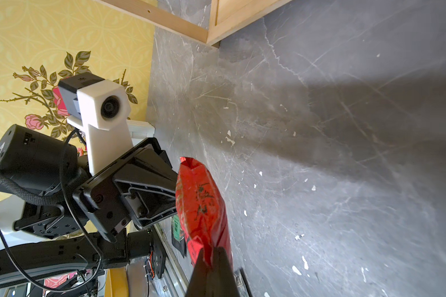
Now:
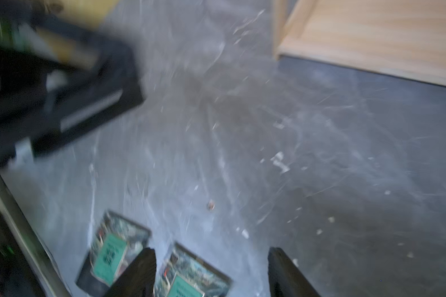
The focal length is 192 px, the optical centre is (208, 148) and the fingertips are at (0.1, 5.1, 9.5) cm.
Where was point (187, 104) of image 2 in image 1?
[186, 118]
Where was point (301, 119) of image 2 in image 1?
[236, 94]
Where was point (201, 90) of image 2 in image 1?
[189, 103]
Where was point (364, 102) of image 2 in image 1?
[272, 48]
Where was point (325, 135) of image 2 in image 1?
[251, 99]
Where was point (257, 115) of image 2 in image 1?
[215, 105]
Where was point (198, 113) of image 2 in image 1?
[191, 122]
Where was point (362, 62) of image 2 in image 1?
[249, 17]
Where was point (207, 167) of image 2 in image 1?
[200, 159]
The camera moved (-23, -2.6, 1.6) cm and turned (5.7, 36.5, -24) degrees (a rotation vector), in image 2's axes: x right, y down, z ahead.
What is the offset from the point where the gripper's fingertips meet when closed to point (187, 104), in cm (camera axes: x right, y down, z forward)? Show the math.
In image 1: (186, 118)
Lens distortion: small
With the camera's turn undone = (186, 118) rotated by (-5.7, -36.5, 24) degrees = (53, 92)
Shift in x = 53 - 187 = -134 px
Pixels from centre = 53 - 208 = -155 px
Depth = (focal length · move right - pixels from centre · move ahead) / shift = (192 · (-23) - (-155) · 1.6) / (-134) = (-4416 - (-248)) / (-134) = -4168 / (-134) = 31.1 cm
Right of the camera ≈ -3.4 cm
Down from the camera ≈ -6.6 cm
From the fingertips = (right, down, depth) - fingertips = (-3.4, -6.6, 31.1) - (0.1, 5.1, 9.5) = (-3.5, -11.7, 21.6) cm
If I closed now, would that point be between the fingertips? no
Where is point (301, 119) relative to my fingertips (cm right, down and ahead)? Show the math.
In image 1: (236, 94)
Lens distortion: small
With the camera's turn undone = (236, 94) rotated by (-5.7, -36.5, 24) degrees = (128, 100)
Shift in x = 128 - 301 = -173 px
Pixels from centre = 128 - 208 = -80 px
Depth = (focal length · move right - pixels from centre · move ahead) / shift = (192 · (-23) - (-80) · 1.6) / (-173) = (-4416 - (-128)) / (-173) = -4288 / (-173) = 24.8 cm
Right of the camera ≈ 12.0 cm
Down from the camera ≈ -3.5 cm
From the fingertips = (right, down, depth) - fingertips = (12.0, -3.5, 24.8) - (0.1, 5.1, 9.5) = (11.9, -8.6, 15.3) cm
If I closed now, would that point be between the fingertips? no
